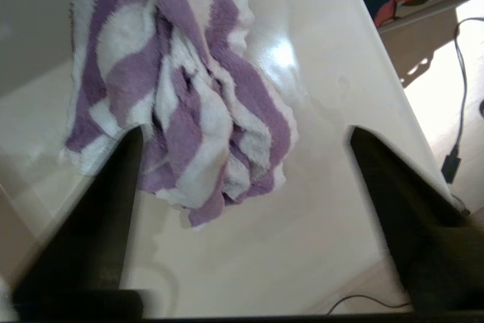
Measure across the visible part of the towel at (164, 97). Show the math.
Actual size ≈ 17.6 cm
Edges: (76, 93), (286, 104)
Size in the image = √((286 - 76)² + (104 - 93)²) = 210 px
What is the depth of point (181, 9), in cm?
18.3
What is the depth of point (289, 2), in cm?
29.1
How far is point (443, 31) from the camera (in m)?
1.121
